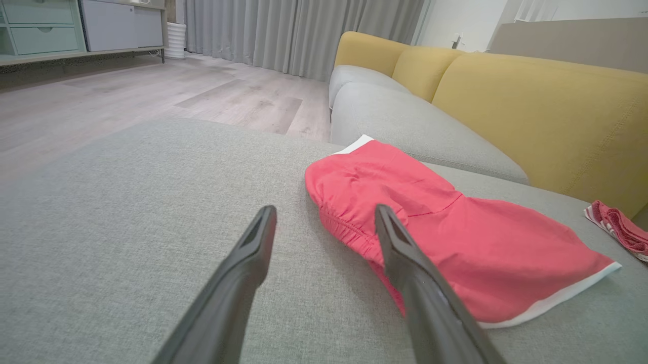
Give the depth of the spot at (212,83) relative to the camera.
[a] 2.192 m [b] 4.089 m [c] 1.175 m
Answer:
a
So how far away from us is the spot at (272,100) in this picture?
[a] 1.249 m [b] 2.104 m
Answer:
b
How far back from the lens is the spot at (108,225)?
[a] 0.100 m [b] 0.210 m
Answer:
b
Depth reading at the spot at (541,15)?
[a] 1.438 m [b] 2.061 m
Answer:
a
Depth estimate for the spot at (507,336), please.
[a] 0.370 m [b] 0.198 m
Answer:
b
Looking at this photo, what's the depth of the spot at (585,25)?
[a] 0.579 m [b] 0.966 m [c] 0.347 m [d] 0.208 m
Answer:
b
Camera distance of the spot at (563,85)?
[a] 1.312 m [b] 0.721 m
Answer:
b
